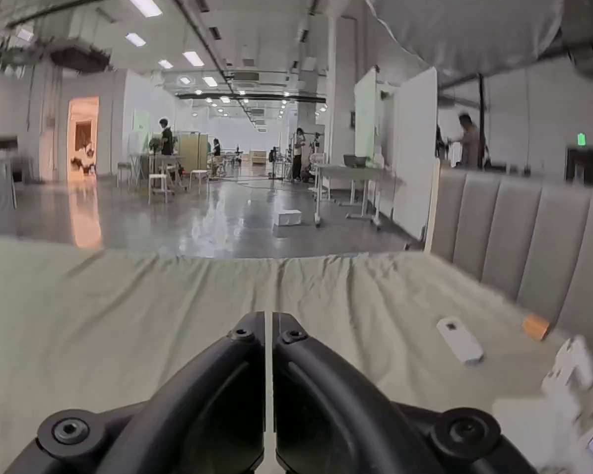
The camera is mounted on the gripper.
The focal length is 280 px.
I want to know how far the spot at pixel (137,267) is from the camera.
(a) 148 cm (b) 48 cm (c) 84 cm (d) 27 cm
c

Give me the depth of the spot at pixel (152,333).
(a) 95 cm (b) 54 cm
b

What depth does the camera see the spot at pixel (314,270) at?
(a) 50 cm (b) 96 cm (c) 184 cm
b

At what distance from the camera does the spot at pixel (51,237) appear?
(a) 233 cm (b) 503 cm (c) 740 cm (d) 342 cm
a

How much farther into the scene does the spot at pixel (284,122) lie than the spot at pixel (37,253)?
(a) 583 cm (b) 872 cm (c) 389 cm
a

Give me the direct distance from the spot at pixel (314,270) to the spot at pixel (345,28).
(a) 160 cm (b) 634 cm (c) 319 cm (d) 1260 cm
b

